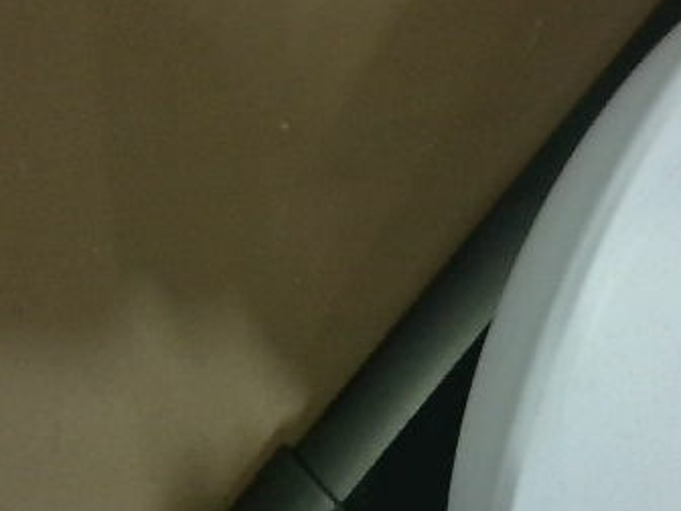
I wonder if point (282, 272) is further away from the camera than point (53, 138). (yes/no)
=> yes
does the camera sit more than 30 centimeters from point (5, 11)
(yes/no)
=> no
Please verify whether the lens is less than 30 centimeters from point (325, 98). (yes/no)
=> yes
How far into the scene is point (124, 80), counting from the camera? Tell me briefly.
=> Depth: 15.8 centimeters.
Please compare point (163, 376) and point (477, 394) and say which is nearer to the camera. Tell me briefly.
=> Closer: point (477, 394)
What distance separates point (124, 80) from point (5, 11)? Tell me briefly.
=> Around 2.1 centimeters, point to point.
